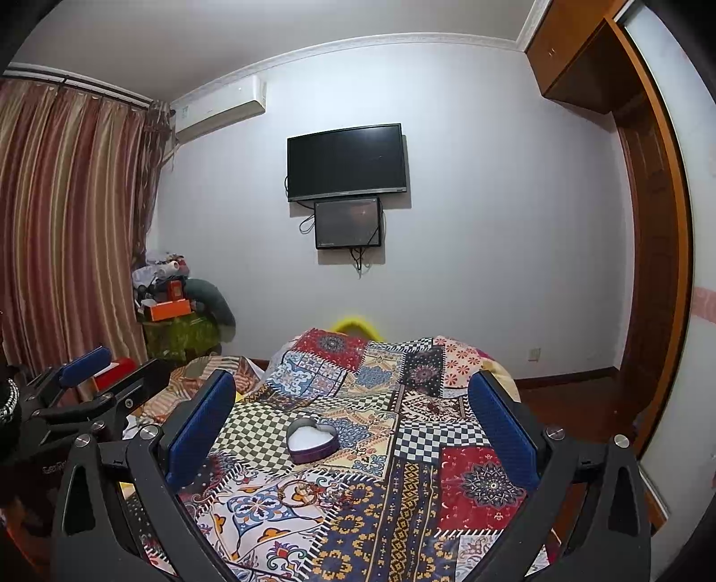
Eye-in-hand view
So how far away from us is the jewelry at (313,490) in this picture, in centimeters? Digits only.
32.6

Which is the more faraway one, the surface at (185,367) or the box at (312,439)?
surface at (185,367)

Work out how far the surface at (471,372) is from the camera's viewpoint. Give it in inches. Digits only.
30.7

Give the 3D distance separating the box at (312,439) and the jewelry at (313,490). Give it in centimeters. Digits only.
14.4

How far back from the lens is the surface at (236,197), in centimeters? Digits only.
174.9

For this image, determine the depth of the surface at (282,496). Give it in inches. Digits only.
12.1

